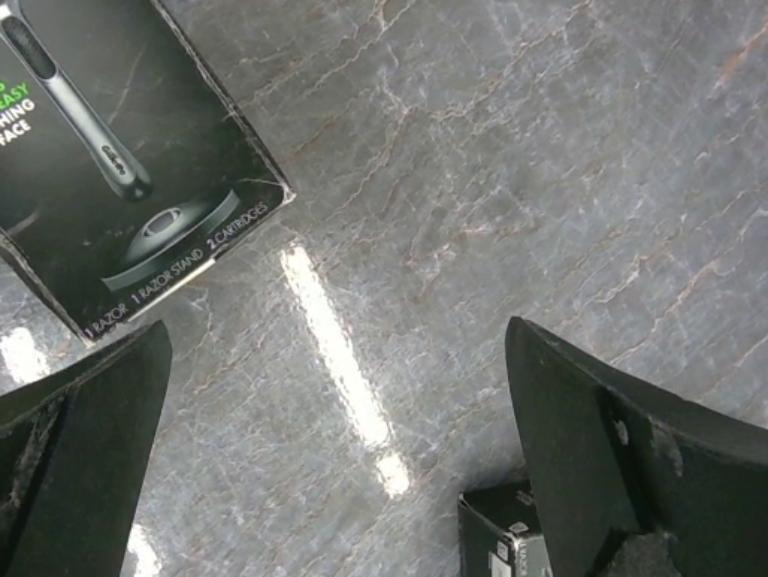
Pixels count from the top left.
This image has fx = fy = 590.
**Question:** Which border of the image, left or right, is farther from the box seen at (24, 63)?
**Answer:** right

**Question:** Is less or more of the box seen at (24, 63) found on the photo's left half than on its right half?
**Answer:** more

